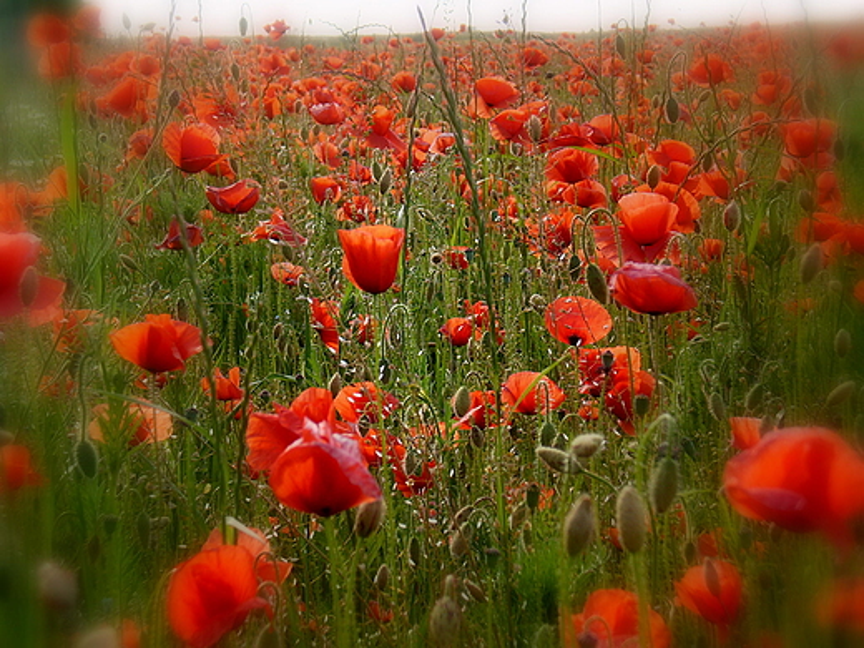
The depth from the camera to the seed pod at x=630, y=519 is 18.5 in.
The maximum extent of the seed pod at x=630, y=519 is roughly 1.0 in.
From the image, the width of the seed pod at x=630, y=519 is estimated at 0.4 in.
